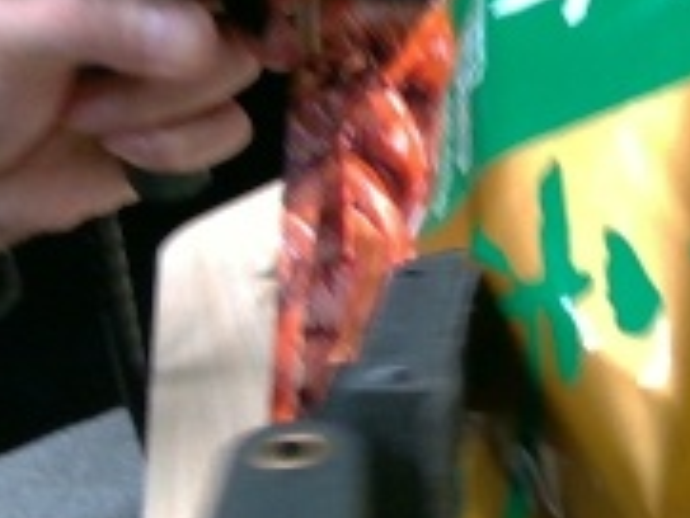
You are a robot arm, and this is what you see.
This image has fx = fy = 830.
Need the farther of pixel <234, 295> and pixel <108, 47> from the camera. Reply in plain English. -> Pixel <234, 295> is the more distant one.
Need the farther of pixel <337, 466> and pixel <440, 298> from the camera. Reply in plain English. -> Pixel <440, 298> is the more distant one.
Need the farther of pixel <482, 203> and pixel <51, 493> from the camera. Reply in plain English. -> Pixel <51, 493> is the more distant one.
Give me the range from the camera to pixel <97, 466>. Round it. Reply in plain English. -> The camera is 143 centimeters from pixel <97, 466>.
Pixel <440, 298> and pixel <51, 493>: distance? Round it. Reply in plain English. -> ~146 centimeters
Give me the direct distance from pixel <482, 203> to pixel <97, 466>. Round it. Reply in plain English. -> Roughly 142 centimeters.
